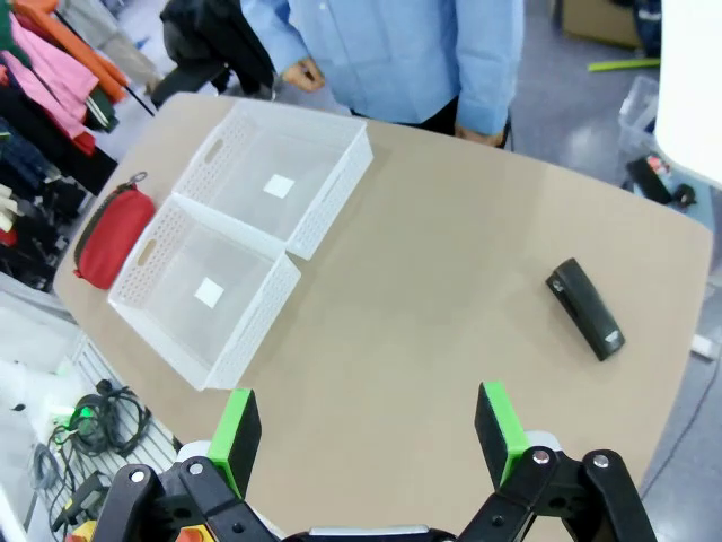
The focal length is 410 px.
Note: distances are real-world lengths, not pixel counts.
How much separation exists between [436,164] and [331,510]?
48.7cm

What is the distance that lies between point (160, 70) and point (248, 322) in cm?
320.8

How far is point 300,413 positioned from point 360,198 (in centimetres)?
31.5

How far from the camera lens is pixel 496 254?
494 mm

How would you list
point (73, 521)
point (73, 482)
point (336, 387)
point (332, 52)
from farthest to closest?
point (73, 482) > point (73, 521) > point (332, 52) > point (336, 387)

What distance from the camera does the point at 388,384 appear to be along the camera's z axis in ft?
1.57

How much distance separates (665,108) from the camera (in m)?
0.48

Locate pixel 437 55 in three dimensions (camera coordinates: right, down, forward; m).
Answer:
(0.118, -0.348, 0.571)

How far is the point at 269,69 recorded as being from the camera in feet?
6.95

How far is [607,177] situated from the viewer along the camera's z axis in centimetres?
139.2

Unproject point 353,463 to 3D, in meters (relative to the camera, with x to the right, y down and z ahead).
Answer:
(-0.009, 0.220, 0.455)

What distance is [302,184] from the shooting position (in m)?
0.64

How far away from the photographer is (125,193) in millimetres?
714

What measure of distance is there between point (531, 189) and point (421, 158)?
0.17m

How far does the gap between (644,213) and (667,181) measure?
26.50 inches

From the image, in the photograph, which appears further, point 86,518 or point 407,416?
point 86,518

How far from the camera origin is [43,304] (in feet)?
5.92

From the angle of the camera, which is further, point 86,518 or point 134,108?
point 134,108

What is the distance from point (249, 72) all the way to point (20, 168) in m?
1.33

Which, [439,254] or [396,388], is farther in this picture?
[439,254]

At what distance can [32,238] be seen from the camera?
2215 millimetres

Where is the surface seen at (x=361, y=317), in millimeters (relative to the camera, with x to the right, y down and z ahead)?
(0, 51, 523)

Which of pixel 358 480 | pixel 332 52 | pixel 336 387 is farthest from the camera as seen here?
pixel 332 52
